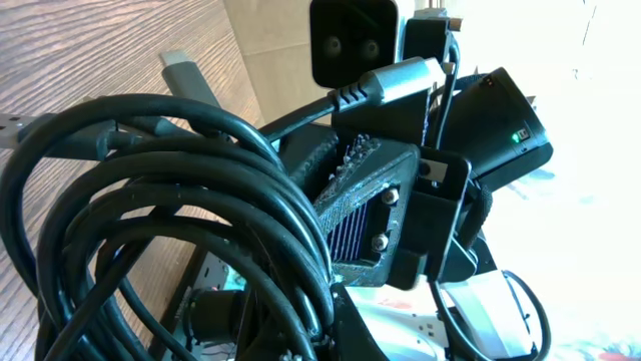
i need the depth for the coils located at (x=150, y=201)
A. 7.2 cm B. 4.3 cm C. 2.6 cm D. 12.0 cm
A. 7.2 cm
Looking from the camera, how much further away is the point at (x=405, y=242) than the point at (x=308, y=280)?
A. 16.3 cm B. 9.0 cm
B. 9.0 cm
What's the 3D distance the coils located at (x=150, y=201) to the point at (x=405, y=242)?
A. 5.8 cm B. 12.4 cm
B. 12.4 cm
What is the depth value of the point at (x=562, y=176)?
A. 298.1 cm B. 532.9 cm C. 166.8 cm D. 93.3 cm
D. 93.3 cm
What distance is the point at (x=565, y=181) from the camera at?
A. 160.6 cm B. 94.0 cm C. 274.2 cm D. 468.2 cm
B. 94.0 cm
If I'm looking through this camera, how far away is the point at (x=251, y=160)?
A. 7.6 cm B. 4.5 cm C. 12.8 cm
A. 7.6 cm
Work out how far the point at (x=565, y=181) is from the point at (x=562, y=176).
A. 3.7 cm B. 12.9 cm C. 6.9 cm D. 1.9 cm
D. 1.9 cm
